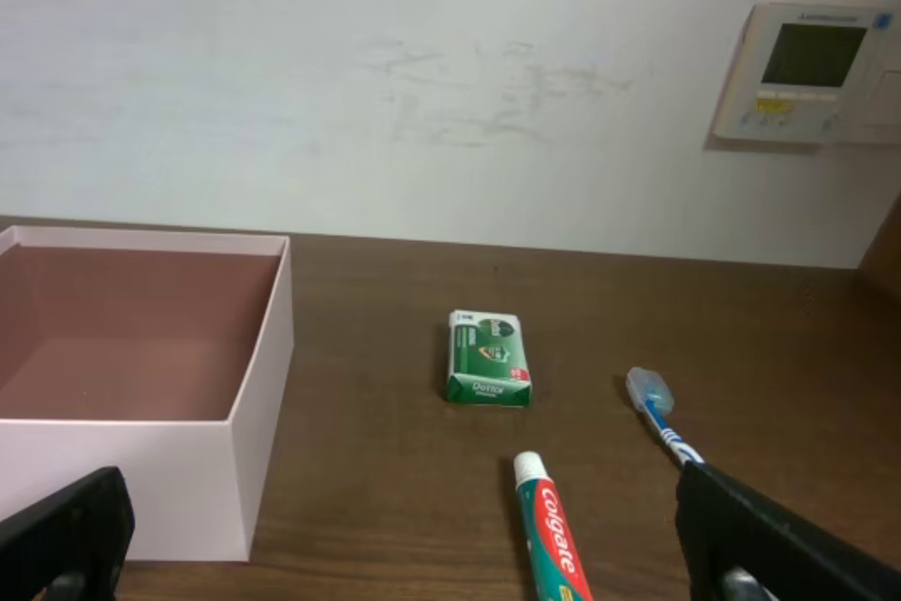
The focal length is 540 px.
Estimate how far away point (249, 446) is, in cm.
25.6
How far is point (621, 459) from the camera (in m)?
0.34
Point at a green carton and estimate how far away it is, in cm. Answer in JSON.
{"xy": [489, 381], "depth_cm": 36.5}
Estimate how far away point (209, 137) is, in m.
0.58
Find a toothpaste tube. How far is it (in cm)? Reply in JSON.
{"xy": [553, 551], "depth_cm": 25.8}
